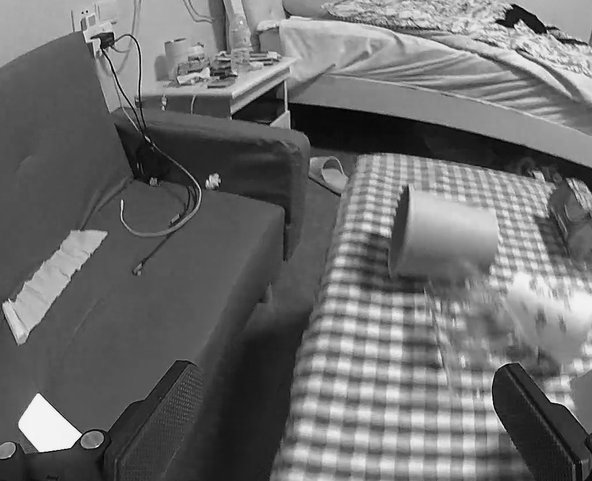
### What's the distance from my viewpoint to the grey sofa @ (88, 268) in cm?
64.3

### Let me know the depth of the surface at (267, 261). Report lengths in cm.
74.9

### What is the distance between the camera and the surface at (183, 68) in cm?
98.5

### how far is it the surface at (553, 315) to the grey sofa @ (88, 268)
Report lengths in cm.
76.1

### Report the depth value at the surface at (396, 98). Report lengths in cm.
125.9

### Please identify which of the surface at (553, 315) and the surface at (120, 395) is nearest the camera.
surface at (553, 315)

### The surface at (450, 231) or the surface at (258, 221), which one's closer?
surface at (450, 231)

